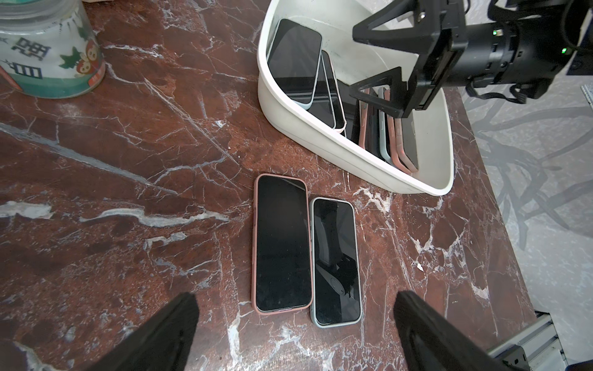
The scene depth at the off-white storage box at pixel 321,141 is 27 centimetres.
Comparing point 319,301 and point 292,26, the smaller distance from the camera belongs to point 319,301.
The picture puts point 292,62 at a depth of 30 centimetres.
Point 338,320 lies at a distance from the off-white storage box at pixel 321,141 of about 21 centimetres.
Looking through the camera, point 338,320 is about 26 centimetres away.
Point 80,126 is at a depth of 20 centimetres.
The camera is separated from point 314,301 by 25 centimetres.
